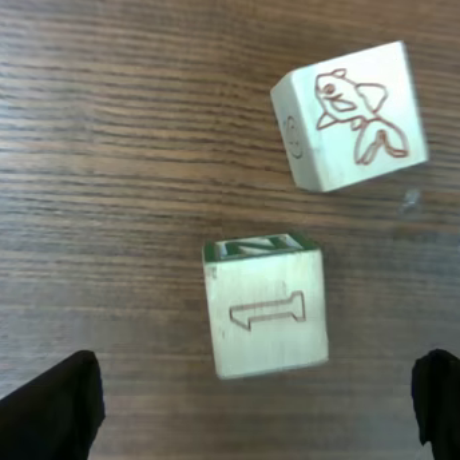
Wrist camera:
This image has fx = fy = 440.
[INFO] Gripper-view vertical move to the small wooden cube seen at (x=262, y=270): Up
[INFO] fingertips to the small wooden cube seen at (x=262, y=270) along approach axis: 2 centimetres
